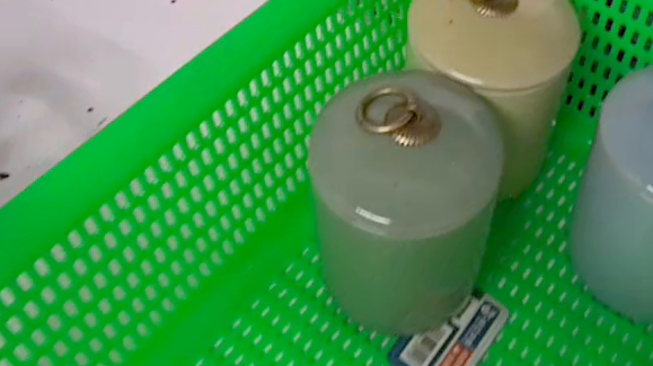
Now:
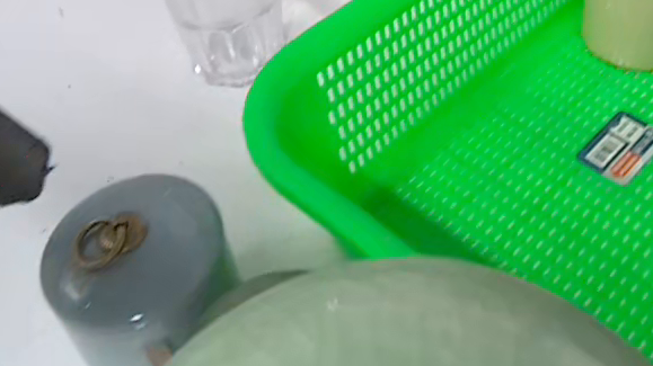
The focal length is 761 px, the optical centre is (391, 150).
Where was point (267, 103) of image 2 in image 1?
out of view
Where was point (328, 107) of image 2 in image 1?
out of view
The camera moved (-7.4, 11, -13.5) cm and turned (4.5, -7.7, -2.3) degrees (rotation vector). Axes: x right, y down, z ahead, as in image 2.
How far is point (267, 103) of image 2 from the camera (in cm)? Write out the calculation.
Same point in image 1: out of view, so can't triangulate
Depth ≈ 37.5 cm
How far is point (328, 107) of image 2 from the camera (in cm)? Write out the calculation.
Same point in image 1: out of view, so can't triangulate
Depth ≈ 41.9 cm
